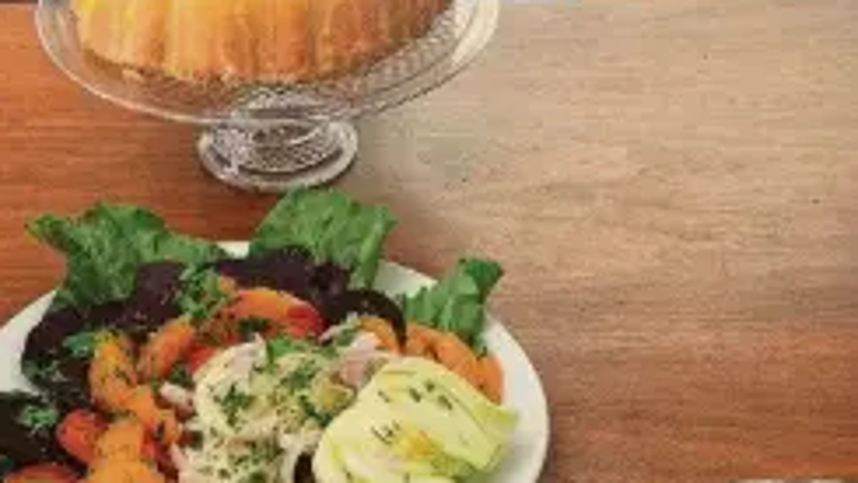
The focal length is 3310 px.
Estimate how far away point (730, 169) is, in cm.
189.7
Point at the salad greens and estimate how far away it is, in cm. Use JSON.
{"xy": [169, 288], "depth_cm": 168.6}
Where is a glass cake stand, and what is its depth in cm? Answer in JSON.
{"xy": [281, 110], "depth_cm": 186.0}
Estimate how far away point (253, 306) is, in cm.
167.3
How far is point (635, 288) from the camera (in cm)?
178.9
